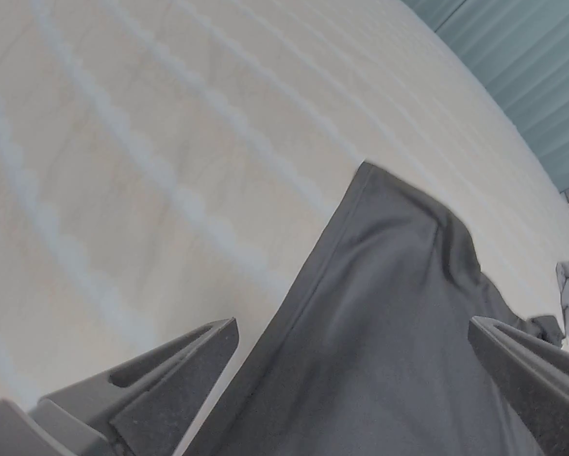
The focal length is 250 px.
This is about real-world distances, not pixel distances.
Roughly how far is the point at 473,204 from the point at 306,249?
0.29m

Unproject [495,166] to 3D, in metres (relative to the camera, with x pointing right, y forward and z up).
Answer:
(0.459, 0.415, 0.132)

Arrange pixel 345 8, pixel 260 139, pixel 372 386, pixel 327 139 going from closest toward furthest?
pixel 372 386
pixel 260 139
pixel 327 139
pixel 345 8

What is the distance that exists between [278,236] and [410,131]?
0.26m

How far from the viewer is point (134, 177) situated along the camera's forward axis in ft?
0.53

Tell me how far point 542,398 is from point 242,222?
0.581ft

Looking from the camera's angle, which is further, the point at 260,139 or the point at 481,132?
the point at 481,132

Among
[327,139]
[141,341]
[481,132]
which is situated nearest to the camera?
[141,341]

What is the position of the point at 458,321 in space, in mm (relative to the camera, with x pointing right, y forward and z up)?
(170, 208, -101)

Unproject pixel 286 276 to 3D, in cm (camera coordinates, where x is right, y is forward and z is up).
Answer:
(0.1, 17.7, -3.4)

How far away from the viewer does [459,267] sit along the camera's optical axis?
22.5 cm

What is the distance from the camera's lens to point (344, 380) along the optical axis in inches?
5.96

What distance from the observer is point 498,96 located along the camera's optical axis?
92.2cm

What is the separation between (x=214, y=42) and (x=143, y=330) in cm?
26.5

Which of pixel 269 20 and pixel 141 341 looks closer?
pixel 141 341

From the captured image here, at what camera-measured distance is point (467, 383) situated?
18.3cm

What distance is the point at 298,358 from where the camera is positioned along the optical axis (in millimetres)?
150

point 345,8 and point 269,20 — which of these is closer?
point 269,20

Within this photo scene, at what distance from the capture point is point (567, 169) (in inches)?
33.67

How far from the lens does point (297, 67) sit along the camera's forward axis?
263mm

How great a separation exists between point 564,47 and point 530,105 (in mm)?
374

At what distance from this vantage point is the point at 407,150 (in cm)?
28.3

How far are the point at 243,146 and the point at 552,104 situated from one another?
161.4 centimetres
